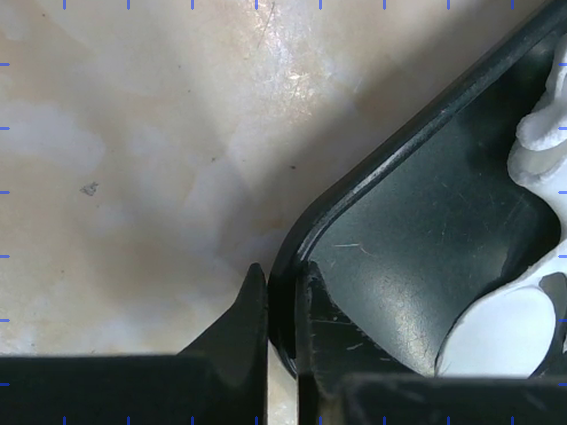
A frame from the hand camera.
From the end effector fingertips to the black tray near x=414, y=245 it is 5 centimetres.
